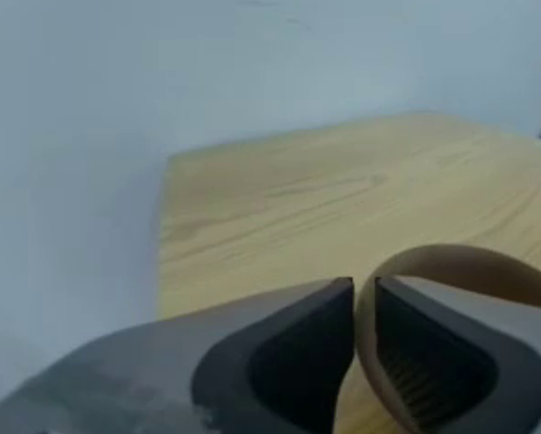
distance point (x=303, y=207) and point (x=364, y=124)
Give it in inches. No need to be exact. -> 12 inches
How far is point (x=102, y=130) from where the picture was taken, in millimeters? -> 403 millimeters
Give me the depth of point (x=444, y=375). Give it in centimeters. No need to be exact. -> 6 centimeters
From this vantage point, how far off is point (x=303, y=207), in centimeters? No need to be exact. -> 29 centimeters
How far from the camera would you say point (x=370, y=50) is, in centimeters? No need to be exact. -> 46 centimeters
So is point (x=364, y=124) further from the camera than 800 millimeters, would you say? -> no
